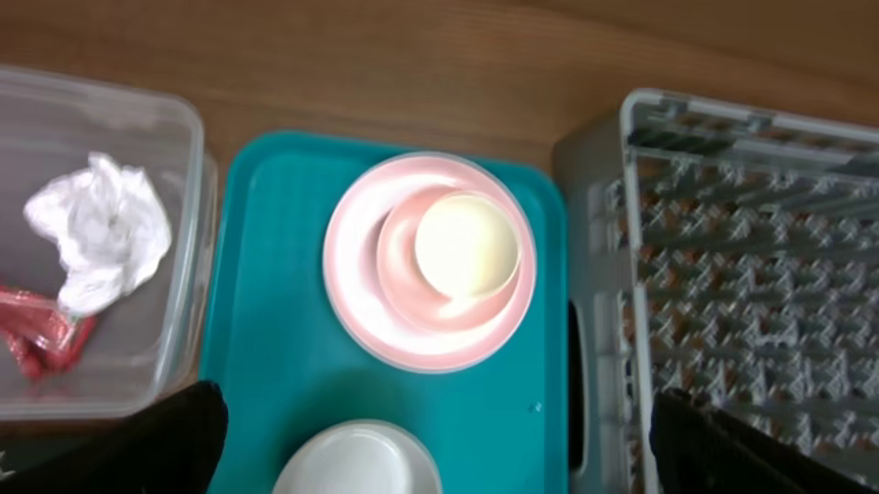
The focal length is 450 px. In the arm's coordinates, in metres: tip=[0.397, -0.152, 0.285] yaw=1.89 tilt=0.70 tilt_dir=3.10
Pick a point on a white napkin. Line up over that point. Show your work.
White napkin: pixel (96, 212)
Where the gripper would land: (339, 352)
Offset right in the picture ≈ -0.168 m
Offset up in the picture ≈ 0.092 m
Picture right, in the arm's axes = (cos(yaw), sin(yaw)) = (cos(1.89), sin(1.89)) = (-0.314, 0.949)
Picture up, in the arm's axes = (-sin(yaw), cos(yaw)) = (-0.949, -0.314)
Move = offset right × picture right + offset up × picture up = -0.168 × (-0.314, 0.949) + 0.092 × (-0.949, -0.314) = (-0.035, -0.188) m
Goal = tip + move = (0.397, -0.152) + (-0.035, -0.188) = (0.362, -0.340) m
Distance to move = √((-0.035)² + (-0.188)²) = 0.191 m
Already lined up (within 0.02 m)? 0.191 ≥ 0.02, so no
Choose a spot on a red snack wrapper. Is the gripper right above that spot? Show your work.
Red snack wrapper: pixel (47, 335)
Where the gripper would land: (339, 352)
Offset right in the picture ≈ -0.193 m
Offset up in the picture ≈ 0.011 m
Picture right, in the arm's axes = (cos(yaw), sin(yaw)) = (cos(1.89), sin(1.89)) = (-0.314, 0.949)
Picture up, in the arm's axes = (-sin(yaw), cos(yaw)) = (-0.949, -0.314)
Move = offset right × picture right + offset up × picture up = -0.193 × (-0.314, 0.949) + 0.011 × (-0.949, -0.314) = (0.050, -0.187) m
Goal = tip + move = (0.397, -0.152) + (0.050, -0.187) = (0.447, -0.339) m
Distance to move = √(0.050² + (-0.187)²) = 0.194 m
Lined up (within 0.02 m)? 0.194 ≥ 0.02, so no
